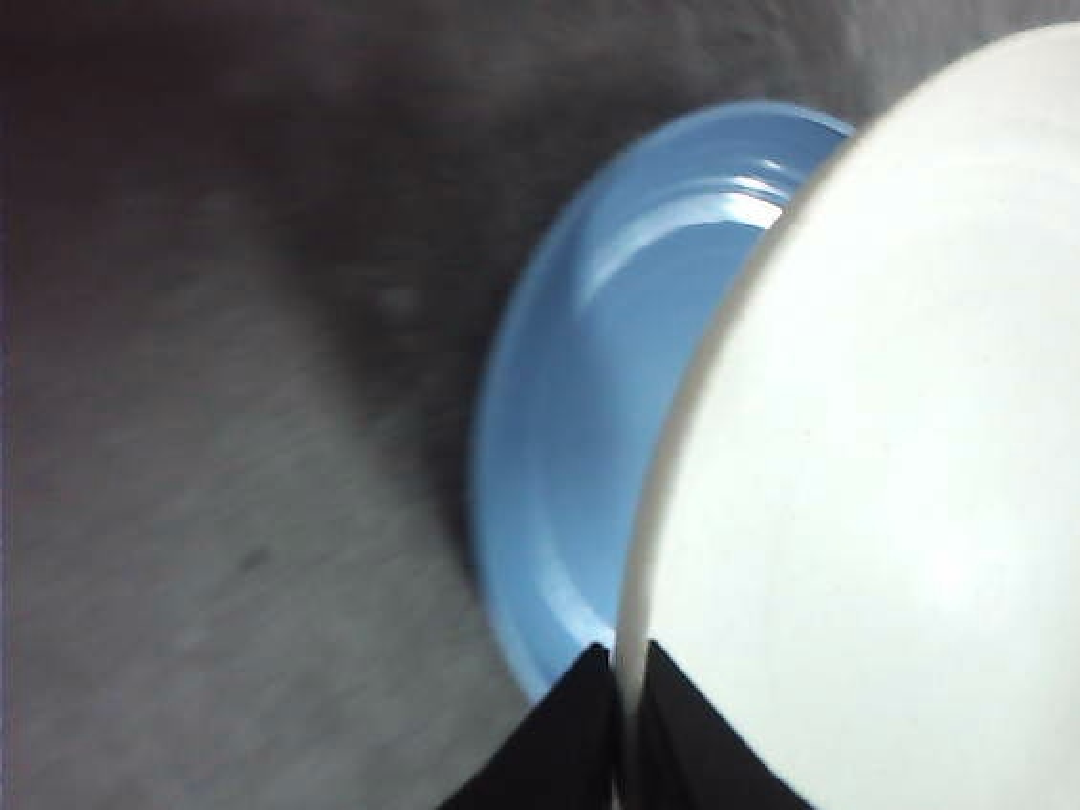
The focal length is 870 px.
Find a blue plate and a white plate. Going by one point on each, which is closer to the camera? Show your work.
Blue plate: at (618, 295), depth ≈ 24.9 cm
White plate: at (928, 553), depth ≈ 15.9 cm
Depths: 15.9 < 24.9
Closer: white plate
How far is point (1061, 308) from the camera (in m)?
0.170
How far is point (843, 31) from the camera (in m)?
0.296
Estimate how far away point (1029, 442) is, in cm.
17.4
